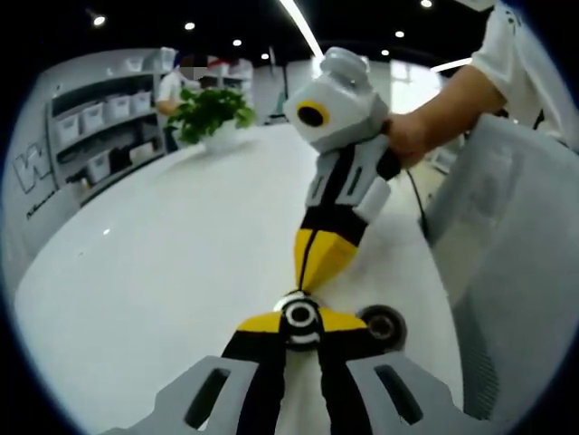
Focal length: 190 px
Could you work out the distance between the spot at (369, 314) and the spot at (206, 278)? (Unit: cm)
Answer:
~15.5 cm.
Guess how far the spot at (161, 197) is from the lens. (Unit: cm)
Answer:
~38.1 cm.
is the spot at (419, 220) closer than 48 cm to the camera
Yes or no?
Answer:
Yes.
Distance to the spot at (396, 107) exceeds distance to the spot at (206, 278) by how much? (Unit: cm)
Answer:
~344.3 cm.
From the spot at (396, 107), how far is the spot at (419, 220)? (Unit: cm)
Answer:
~496.5 cm.
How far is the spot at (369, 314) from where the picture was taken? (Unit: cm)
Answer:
~11.7 cm.
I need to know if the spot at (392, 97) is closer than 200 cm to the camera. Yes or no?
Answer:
No.
